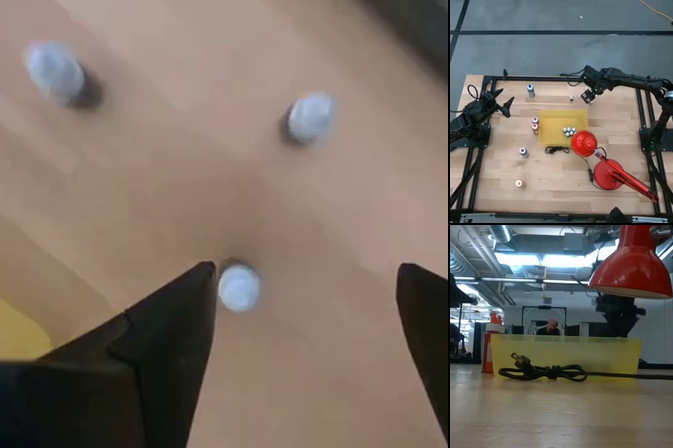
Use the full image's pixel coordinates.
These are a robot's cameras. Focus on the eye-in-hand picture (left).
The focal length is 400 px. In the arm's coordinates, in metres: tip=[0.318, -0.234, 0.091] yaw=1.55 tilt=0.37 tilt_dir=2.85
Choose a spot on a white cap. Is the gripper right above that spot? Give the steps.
White cap: at (238, 289)
Where the gripper would land: (268, 260)
Offset right in the picture ≈ -0.016 m
Offset up in the picture ≈ -0.009 m
Picture right, in the arm's axes = (cos(yaw), sin(yaw)) = (cos(1.55), sin(1.55)) = (0.021, 1.000)
Picture up, in the arm's axes = (-sin(yaw), cos(yaw)) = (-1.000, 0.021)
Move = offset right × picture right + offset up × picture up = -0.016 × (0.021, 1.000) + (-0.009) × (-1.000, 0.021) = (0.009, -0.016) m
Target = tip + move = (0.318, -0.234) + (0.009, -0.016) = (0.327, -0.250) m
Distance to move = √(0.009² + (-0.016)²) = 0.018 m
Lined up (within 0.02 m)? 0.018 < 0.02, so yes
